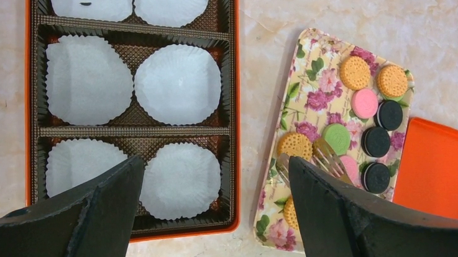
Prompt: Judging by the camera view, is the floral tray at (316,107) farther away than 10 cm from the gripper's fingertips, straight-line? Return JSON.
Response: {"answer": true}

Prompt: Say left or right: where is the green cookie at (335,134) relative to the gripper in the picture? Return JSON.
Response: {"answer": "right"}

